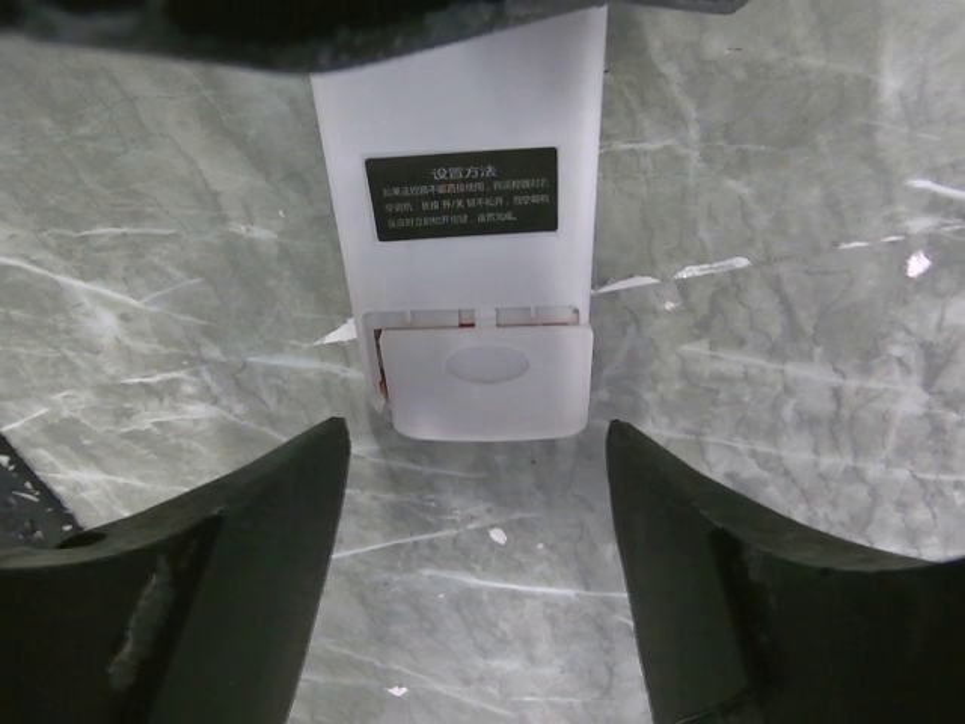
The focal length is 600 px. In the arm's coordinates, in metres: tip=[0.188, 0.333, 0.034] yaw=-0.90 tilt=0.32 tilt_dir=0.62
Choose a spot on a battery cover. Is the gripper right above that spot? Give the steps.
Battery cover: pixel (483, 377)
Where the gripper would land: (472, 432)
Offset right in the image ≈ 0.002 m
Offset up in the image ≈ 0.017 m
Image right, in the arm's axes = (cos(yaw), sin(yaw)) = (cos(-0.90), sin(-0.90)) = (0.622, -0.783)
Image up, in the arm's axes = (-sin(yaw), cos(yaw)) = (0.783, 0.622)
Move = offset right × image right + offset up × image up = 0.002 × (0.622, -0.783) + 0.017 × (0.783, 0.622) = (0.015, 0.009) m
Goal = tip + move = (0.188, 0.333) + (0.015, 0.009) = (0.203, 0.342) m
Length of the move = √(0.015² + 0.009²) = 0.017 m
Lined up (within 0.02 m)? 0.017 < 0.02, so yes
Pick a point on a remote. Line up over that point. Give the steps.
Remote: pixel (453, 272)
Where the gripper would land: (472, 432)
Offset right in the image ≈ -0.004 m
Offset up in the image ≈ 0.044 m
Image right, in the arm's axes = (cos(yaw), sin(yaw)) = (cos(-0.90), sin(-0.90)) = (0.622, -0.783)
Image up, in the arm's axes = (-sin(yaw), cos(yaw)) = (0.783, 0.622)
Move = offset right × image right + offset up × image up = -0.004 × (0.622, -0.783) + 0.044 × (0.783, 0.622) = (0.032, 0.030) m
Goal = tip + move = (0.188, 0.333) + (0.032, 0.030) = (0.220, 0.363) m
Length of the move = √(0.032² + 0.030²) = 0.044 m
Lined up before moving (within 0.02 m)? 0.044 ≥ 0.02, so no
